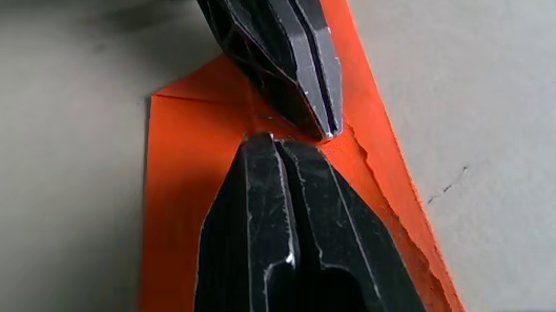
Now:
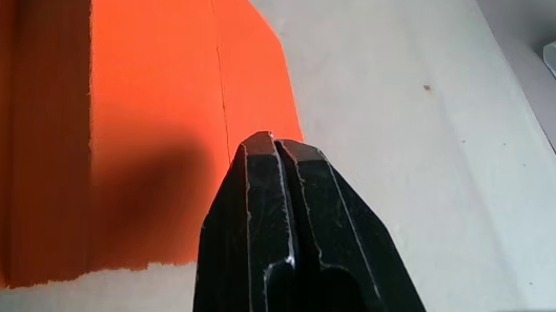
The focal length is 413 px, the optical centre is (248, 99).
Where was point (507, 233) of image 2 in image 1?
out of view
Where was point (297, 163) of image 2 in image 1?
on the gripper
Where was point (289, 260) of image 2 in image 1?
on the gripper
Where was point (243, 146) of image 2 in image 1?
on the gripper
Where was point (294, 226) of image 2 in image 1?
on the gripper
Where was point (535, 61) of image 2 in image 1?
out of view
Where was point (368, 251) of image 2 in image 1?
on the gripper
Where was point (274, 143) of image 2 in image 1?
on the gripper
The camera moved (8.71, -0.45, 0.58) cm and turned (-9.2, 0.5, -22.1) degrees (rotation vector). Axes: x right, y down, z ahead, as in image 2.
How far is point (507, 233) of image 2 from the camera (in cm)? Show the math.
Same point in image 1: out of view, so can't triangulate
Depth by eye ≈ 17.6 cm
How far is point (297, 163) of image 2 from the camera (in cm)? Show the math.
Same point in image 1: it moves with the camera, so can't triangulate
Depth by eye ≈ 7.5 cm
